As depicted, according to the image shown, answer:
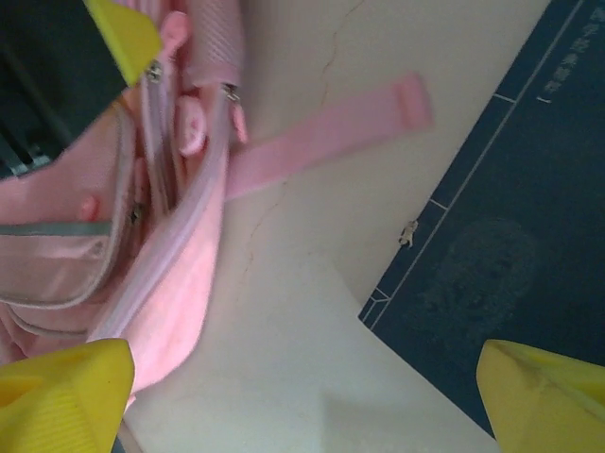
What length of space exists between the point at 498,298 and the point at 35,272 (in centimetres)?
31.2

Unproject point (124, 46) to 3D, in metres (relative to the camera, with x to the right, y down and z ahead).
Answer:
(-0.072, -0.073, 0.150)

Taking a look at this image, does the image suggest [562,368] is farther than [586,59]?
No

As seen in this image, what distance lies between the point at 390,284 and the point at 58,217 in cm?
24.9

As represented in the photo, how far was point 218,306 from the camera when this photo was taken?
0.25 m

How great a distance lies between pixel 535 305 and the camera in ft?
0.47

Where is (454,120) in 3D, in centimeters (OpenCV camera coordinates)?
(7.0, -4.7, 16.6)

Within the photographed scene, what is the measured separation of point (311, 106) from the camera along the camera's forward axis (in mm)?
208

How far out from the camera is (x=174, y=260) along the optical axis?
20.6 centimetres

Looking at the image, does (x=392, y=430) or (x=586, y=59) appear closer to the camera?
(x=586, y=59)

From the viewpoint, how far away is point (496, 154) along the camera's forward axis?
0.493ft

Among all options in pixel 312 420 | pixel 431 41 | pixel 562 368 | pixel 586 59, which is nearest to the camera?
pixel 562 368

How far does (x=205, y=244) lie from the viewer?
215 millimetres

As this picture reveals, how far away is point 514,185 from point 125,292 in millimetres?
197

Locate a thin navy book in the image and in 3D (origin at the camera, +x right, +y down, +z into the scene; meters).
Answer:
[501, 255], at (0.082, 0.012, 0.149)

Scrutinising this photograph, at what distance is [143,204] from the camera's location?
0.789 feet

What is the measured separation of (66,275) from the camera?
10.45 inches

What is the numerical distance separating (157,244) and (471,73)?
176mm
